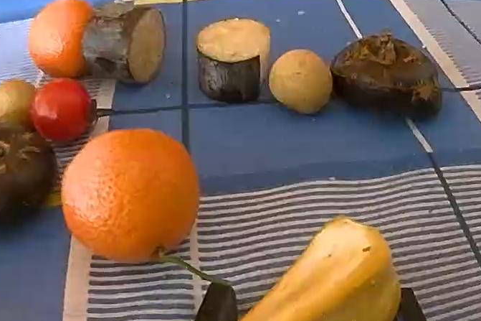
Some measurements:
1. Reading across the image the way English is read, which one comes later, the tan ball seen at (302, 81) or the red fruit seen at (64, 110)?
the tan ball
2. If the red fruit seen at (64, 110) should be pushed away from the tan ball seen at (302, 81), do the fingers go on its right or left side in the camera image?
right
